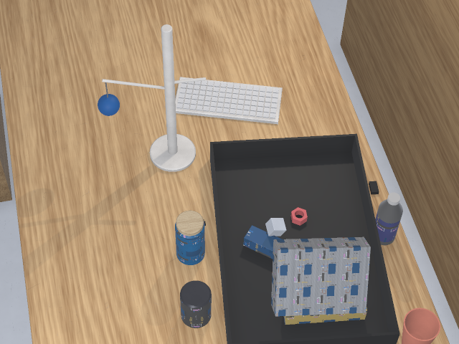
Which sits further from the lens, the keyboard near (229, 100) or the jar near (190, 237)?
keyboard
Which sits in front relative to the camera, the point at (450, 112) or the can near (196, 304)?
can near (196, 304)
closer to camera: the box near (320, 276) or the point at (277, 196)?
box near (320, 276)
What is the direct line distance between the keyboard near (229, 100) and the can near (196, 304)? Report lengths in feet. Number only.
2.3
